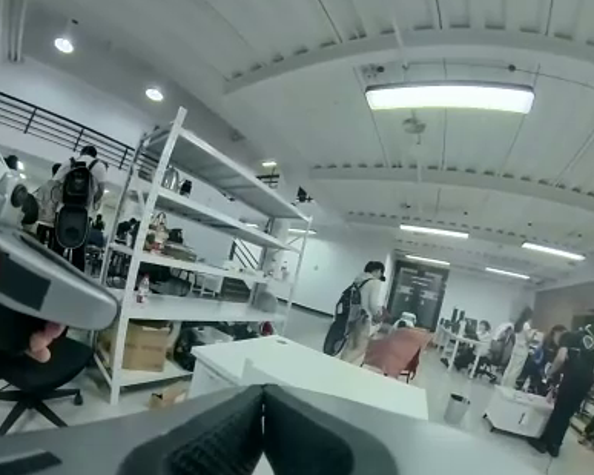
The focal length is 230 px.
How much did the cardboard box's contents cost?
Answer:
The photo can't show what the contents of the cardboard box cost.
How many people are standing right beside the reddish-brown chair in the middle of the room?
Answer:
There is one person standing beside it.
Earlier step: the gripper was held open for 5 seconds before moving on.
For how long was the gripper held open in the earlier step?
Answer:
The gripper was held open for 5 seconds.
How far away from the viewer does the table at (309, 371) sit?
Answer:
0.85 metres or so.
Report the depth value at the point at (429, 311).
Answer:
The camera is 5.00 metres from the point at (429, 311).
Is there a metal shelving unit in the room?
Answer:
Yes, there is.
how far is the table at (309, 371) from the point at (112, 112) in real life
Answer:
approx 8.47 metres
